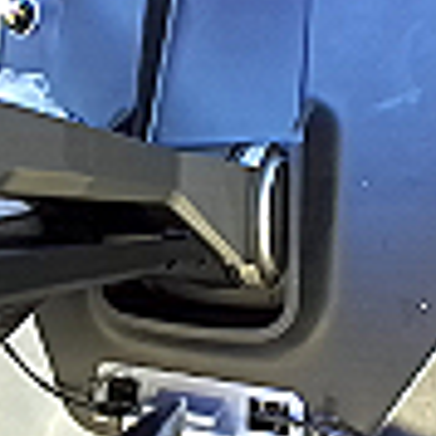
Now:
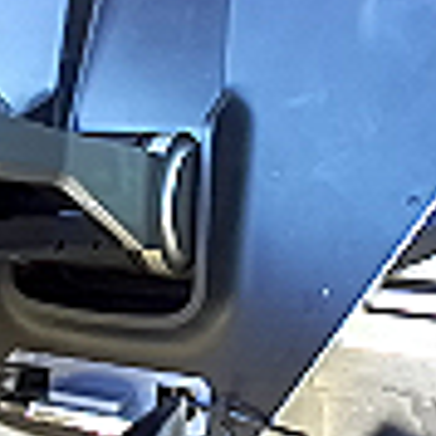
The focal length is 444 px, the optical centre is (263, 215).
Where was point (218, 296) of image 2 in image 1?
[311, 310]
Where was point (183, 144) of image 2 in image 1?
[276, 154]
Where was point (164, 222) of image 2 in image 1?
[260, 236]
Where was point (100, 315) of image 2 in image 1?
[191, 330]
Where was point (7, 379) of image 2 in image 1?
[98, 393]
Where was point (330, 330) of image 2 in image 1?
[429, 349]
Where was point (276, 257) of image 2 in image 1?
[371, 268]
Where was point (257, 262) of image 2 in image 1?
[350, 274]
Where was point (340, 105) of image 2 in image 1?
[432, 108]
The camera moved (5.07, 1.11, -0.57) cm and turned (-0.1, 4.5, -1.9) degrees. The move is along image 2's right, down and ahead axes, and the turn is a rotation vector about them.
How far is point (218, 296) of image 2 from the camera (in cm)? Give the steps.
Match in image 1: (311, 310)
Lens distortion: small
Corrected for the turn = (311, 310) rotated by (0.1, -4.5, 1.9) degrees = (273, 310)
Disparity in x = 273 - 218 = 55 px
Pixels from centre = 273 - 263 = 10 px
Depth = (focal length × move right - pixels from centre × move ahead) / disparity = (444 × 5.07 - 10 × (-0.57)) / 55 = (2251.08 - (-5.7)) / 55 = 2256.78 / 55 = 41.0 cm
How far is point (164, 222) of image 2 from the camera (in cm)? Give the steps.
Match in image 1: (260, 236)
Lens distortion: small
Corrected for the turn = (260, 236) rotated by (0.1, -4.5, 1.9) degrees = (224, 235)
Disparity in x = 224 - 164 = 60 px
Pixels from centre = 224 - 263 = -39 px
Depth = (focal length × move right - pixels from centre × move ahead) / disparity = (444 × 5.07 - (-39) × (-0.57)) / 60 = (2251.08 - 22.23) / 60 = 2228.85 / 60 = 37.1 cm
